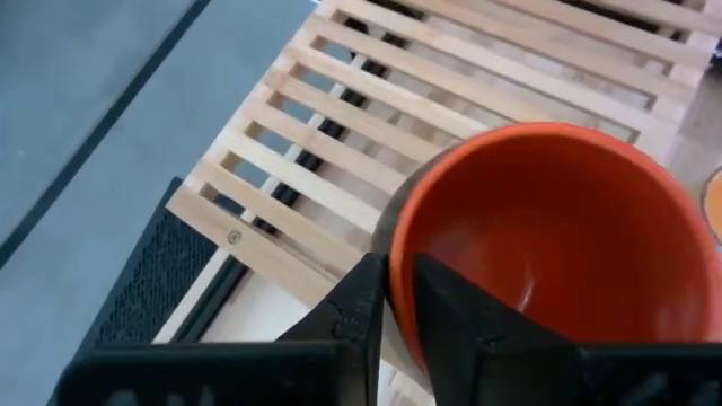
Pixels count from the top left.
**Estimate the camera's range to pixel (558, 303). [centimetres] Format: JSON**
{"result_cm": 13.5}

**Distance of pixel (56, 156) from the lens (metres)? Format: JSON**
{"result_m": 1.565}

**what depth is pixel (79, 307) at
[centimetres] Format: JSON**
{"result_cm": 132.2}

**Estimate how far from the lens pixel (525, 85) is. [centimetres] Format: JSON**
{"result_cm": 23.7}

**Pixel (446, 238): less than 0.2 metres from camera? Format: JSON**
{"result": true}

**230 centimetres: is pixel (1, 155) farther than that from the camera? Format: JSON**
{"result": false}

